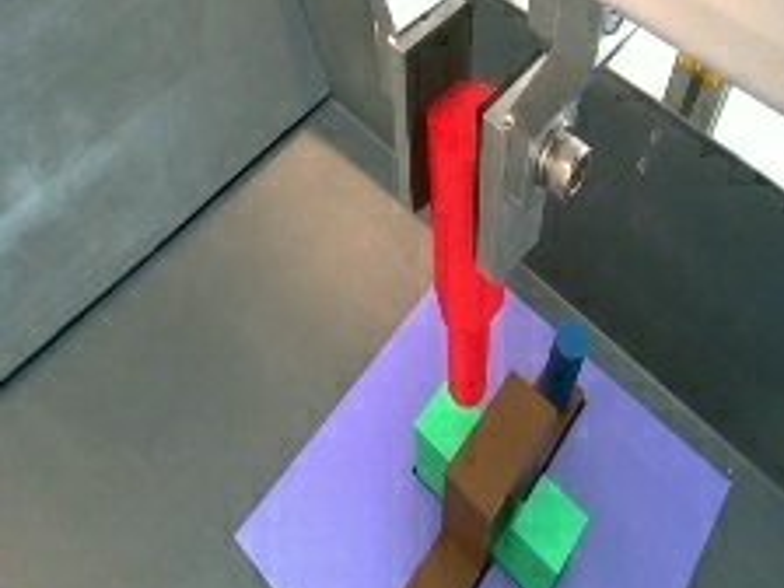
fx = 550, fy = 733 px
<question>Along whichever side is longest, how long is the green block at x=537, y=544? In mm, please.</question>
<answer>55 mm</answer>
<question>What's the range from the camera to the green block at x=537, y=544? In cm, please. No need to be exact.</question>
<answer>29 cm</answer>
